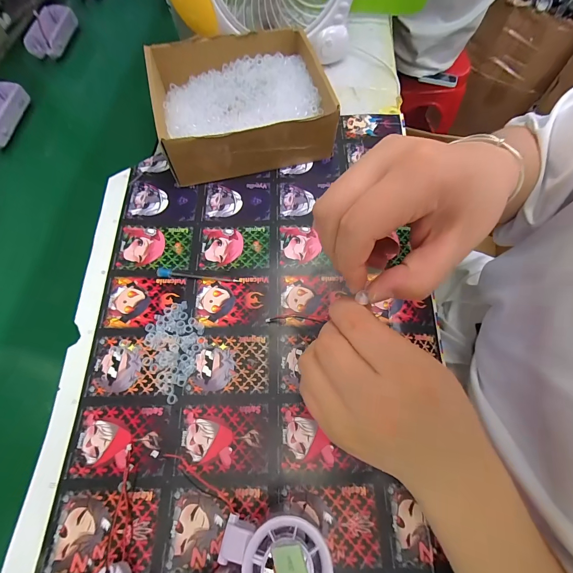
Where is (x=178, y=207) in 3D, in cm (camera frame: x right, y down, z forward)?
(-13.4, -9.7, 37.4)

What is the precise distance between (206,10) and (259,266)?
1.102ft

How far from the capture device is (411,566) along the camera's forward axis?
241mm

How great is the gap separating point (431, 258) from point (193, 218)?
290 millimetres

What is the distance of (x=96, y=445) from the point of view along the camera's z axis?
0.272 metres

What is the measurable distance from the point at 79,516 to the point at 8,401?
32.22 inches

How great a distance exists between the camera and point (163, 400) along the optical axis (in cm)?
28.9

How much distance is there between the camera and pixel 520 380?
0.762ft

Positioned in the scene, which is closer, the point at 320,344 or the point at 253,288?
the point at 320,344

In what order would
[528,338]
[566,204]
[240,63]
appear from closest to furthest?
[528,338] < [566,204] < [240,63]

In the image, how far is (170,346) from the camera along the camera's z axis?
306 mm

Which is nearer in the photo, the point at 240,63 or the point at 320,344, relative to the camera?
the point at 320,344

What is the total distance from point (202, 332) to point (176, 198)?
0.587 feet

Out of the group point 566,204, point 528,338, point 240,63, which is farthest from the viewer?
point 240,63

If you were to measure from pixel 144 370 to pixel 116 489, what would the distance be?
99 mm

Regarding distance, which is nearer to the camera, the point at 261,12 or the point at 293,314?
the point at 293,314

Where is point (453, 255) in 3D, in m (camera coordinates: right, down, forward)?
(0.087, -0.016, 0.158)

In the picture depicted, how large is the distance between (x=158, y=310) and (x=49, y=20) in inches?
23.04

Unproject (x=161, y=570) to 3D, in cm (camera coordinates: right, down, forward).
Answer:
(-9.8, 22.3, 23.8)

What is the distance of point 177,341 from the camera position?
12.12 inches

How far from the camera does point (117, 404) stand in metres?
0.286

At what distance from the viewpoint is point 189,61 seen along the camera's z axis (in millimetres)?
402

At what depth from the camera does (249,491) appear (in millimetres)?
263
